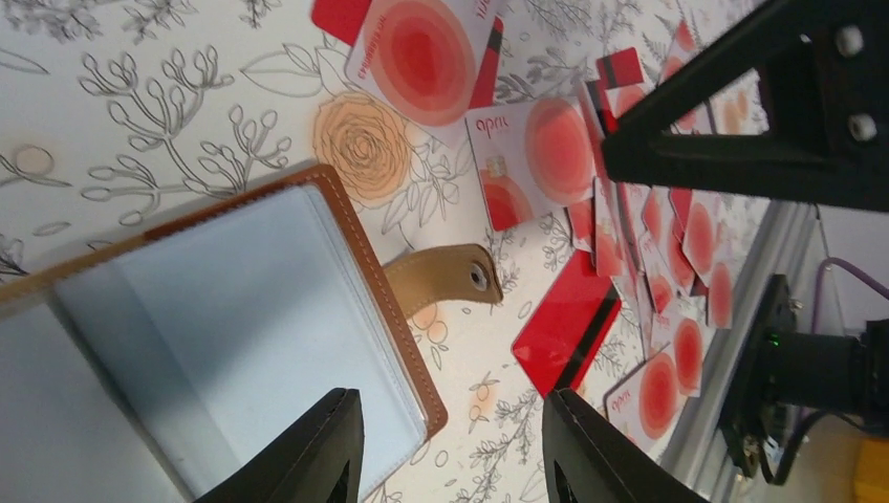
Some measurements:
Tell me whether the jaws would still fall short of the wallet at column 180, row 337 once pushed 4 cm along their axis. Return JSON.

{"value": false}

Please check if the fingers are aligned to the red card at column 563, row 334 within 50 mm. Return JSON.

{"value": false}

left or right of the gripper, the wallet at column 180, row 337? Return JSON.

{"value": "left"}

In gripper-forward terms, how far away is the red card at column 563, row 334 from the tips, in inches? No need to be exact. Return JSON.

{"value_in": 5}

